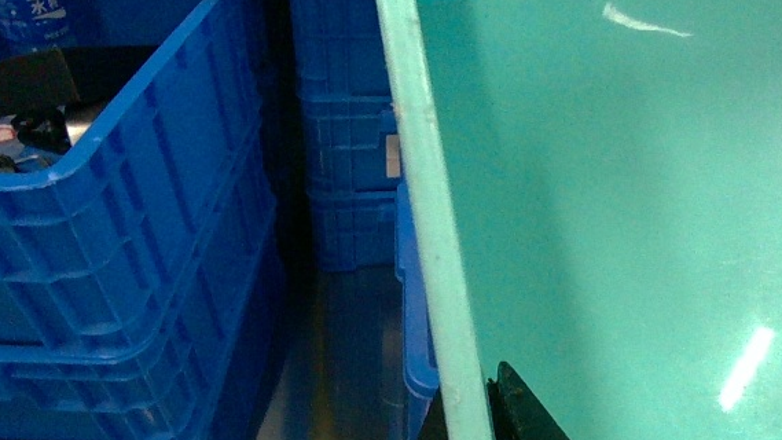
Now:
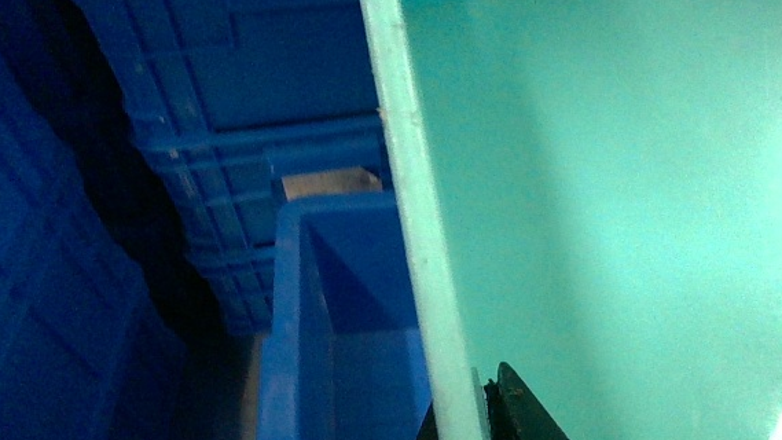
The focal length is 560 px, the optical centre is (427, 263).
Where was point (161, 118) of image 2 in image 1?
[321, 80]
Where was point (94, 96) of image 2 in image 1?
[272, 69]
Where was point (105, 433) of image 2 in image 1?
[244, 292]
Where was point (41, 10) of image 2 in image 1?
[260, 8]
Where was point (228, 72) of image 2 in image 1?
[370, 53]
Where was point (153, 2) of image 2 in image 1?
[337, 3]
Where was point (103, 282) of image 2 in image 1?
[257, 191]
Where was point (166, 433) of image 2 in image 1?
[268, 327]
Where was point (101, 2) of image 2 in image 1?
[308, 0]
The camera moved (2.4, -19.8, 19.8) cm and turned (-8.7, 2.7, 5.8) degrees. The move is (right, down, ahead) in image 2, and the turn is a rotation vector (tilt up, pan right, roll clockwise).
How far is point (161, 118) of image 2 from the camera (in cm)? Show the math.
Match in image 1: (321, 80)
Lens distortion: small
Without the rotation = (321, 80) rotated by (8.7, -2.7, -5.8) degrees = (262, -8)
Shift in y = -8 − 118 = -126 px
Pixels from centre = -8 − 263 = -271 px
Depth = (focal length × move down − pixels from centre × move ahead) ÷ shift = (560 × (-19.8) − (-271) × 19.8) ÷ (-126) = (-11088 − (-5365.8)) ÷ (-126) = -5722.2 ÷ (-126) = 45.4 cm
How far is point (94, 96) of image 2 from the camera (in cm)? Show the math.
Match in image 1: (272, 69)
Lens distortion: small
Without the rotation = (272, 69) rotated by (8.7, -2.7, -5.8) degrees = (207, -16)
Shift in x = 207 − 94 = 113 px
Pixels from centre = 207 − 427 = -220 px
Depth = (focal length × move right − pixels from centre × move ahead) ÷ shift = (560 × 2.4 − (-220) × 19.8) ÷ 113 = (1344 − (-4356)) ÷ 113 = 5700 ÷ 113 = 50.4 cm
